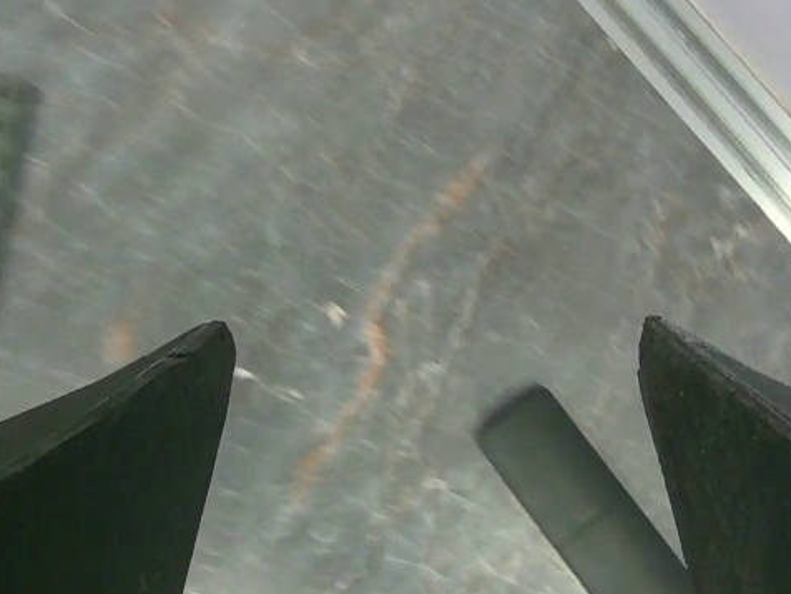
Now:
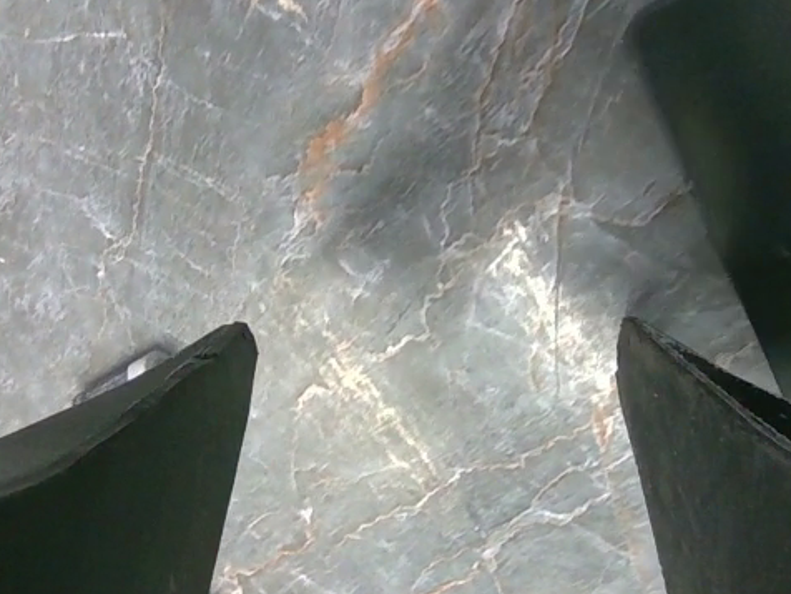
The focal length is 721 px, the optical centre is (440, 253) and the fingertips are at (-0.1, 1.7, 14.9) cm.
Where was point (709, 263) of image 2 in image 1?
[507, 501]
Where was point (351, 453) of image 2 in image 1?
out of view
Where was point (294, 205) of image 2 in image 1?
[287, 500]
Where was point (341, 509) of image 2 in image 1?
out of view
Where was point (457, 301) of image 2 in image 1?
[382, 547]
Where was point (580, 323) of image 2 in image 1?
[448, 547]
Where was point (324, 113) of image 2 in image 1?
[309, 447]
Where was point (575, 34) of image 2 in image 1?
[435, 403]
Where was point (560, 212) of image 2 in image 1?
[435, 486]
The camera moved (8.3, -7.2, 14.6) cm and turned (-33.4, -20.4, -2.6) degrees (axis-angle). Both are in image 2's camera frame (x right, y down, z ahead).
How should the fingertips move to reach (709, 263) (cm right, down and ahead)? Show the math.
In image 1: (507, 501)
Lens distortion: small
With the camera's turn undone = (507, 501) rotated by (33.4, 20.4, 2.6) degrees = (786, 75)
Parallax in y = 75 - 263 = -188 px
Pixels from centre = 75 - 253 = -178 px
Depth = (focal length * move down - pixels from centre * move ahead) / parallax = (721 * (-7.2) - (-178) * 14.6) / (-188) = (-5191.2 - (-2598.8)) / (-188) = -2592.4 / (-188) = 13.8 cm
Right of the camera = (x - centre x) * depth / focal length = (709 - 440) * 13.8 / 721 = 5.1 cm
Down from the camera = (y - centre y) * depth / focal length = (263 - 253) * 13.8 / 721 = 0.2 cm
From the fingertips = (right, down, depth) - fingertips = (5.1, 0.2, 13.8) - (-0.1, 1.7, 14.9) = (5.2, -1.5, -1.1) cm
Would the fingertips close on that exact spot? no
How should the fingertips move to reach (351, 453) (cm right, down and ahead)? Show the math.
In image 1: out of view, so can't triangulate
Depth by eye ≈ 19.3 cm
Right of the camera = (x - centre x) * depth / focal length = (351 - 440) * 19.3 / 721 = -2.4 cm
Down from the camera = (y - centre y) * depth / focal length = (453 - 253) * 19.3 / 721 = 5.4 cm
From the fingertips = (right, down, depth) - fingertips = (-2.4, 5.4, 19.3) - (-0.1, 1.7, 14.9) = (-2.3, 3.7, 4.4) cm
Would the fingertips close on that exact spot? no
